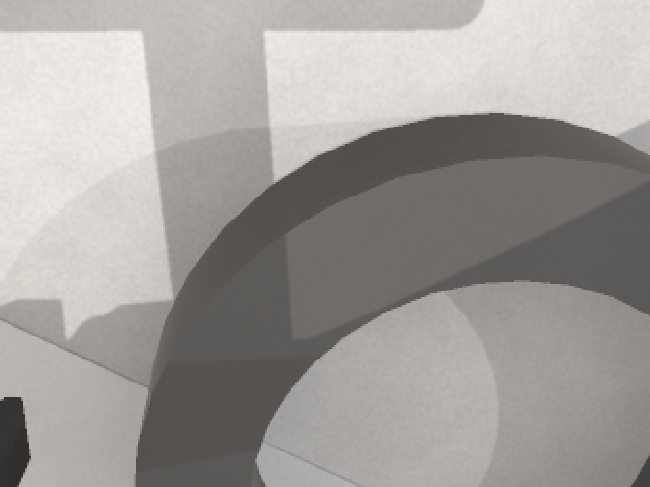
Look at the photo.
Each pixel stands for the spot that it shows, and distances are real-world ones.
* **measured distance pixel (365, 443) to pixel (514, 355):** 0.03 m
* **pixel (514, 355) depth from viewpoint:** 0.17 m
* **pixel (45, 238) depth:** 0.15 m
